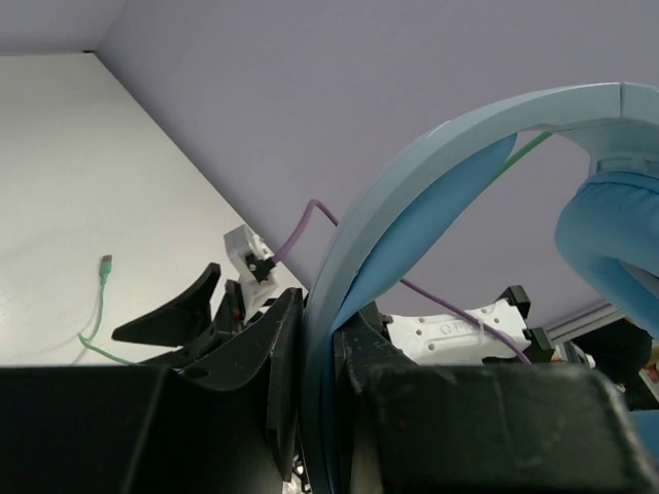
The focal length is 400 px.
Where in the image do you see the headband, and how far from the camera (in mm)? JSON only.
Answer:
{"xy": [412, 196], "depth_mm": 104}

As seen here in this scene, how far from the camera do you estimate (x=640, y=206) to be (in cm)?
12.4

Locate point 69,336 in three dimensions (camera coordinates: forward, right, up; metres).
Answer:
(0.479, -0.316, -0.100)

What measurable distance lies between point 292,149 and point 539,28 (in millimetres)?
462

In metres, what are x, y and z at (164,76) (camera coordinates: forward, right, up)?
(0.791, -0.333, 0.349)

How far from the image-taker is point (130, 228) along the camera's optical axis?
629 mm

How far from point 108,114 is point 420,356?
67.9cm

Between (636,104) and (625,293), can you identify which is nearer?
(636,104)

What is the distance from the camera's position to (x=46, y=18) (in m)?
0.635

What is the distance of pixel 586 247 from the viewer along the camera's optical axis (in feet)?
0.487

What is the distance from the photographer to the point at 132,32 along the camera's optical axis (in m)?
0.767

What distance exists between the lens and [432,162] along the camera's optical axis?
0.103 m

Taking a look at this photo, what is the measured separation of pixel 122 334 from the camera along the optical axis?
0.394m

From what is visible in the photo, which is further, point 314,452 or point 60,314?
point 60,314

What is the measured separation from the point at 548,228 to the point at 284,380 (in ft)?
2.468

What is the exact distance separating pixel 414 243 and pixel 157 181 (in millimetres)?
716

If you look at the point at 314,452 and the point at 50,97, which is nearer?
the point at 314,452

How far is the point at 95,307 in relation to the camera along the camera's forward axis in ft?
1.713
